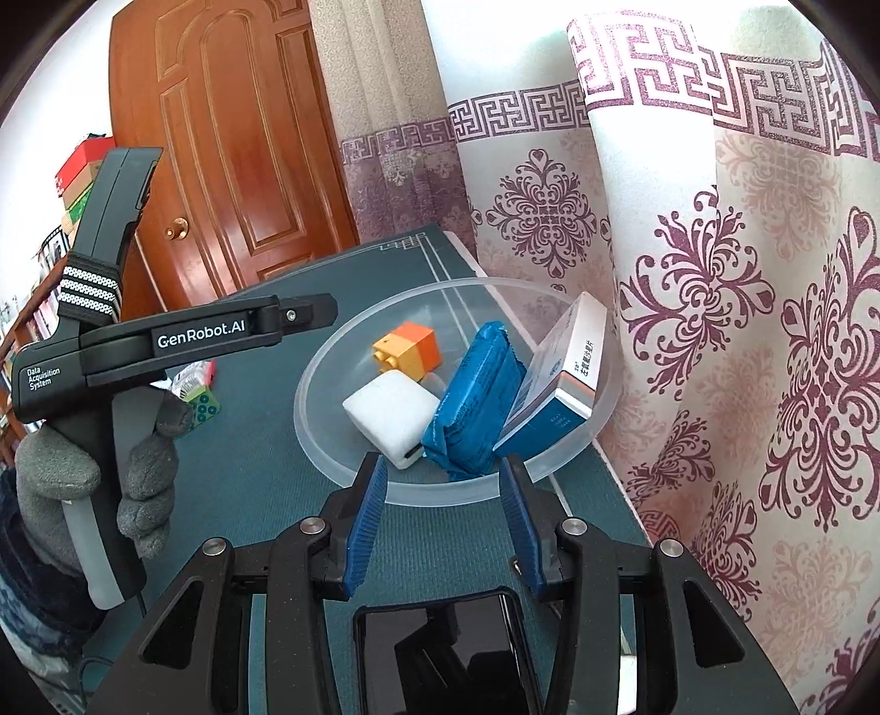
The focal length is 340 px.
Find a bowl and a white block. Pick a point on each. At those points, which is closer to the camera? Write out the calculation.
Bowl: at (460, 306), depth ≈ 31.3 cm
White block: at (392, 408), depth ≈ 20.2 cm
Comparison: 20.2 < 31.3
Answer: white block
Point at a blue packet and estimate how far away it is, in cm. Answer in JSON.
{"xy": [462, 433], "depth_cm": 16.8}
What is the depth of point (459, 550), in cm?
15.5
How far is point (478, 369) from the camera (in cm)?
18.7
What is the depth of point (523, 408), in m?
0.173
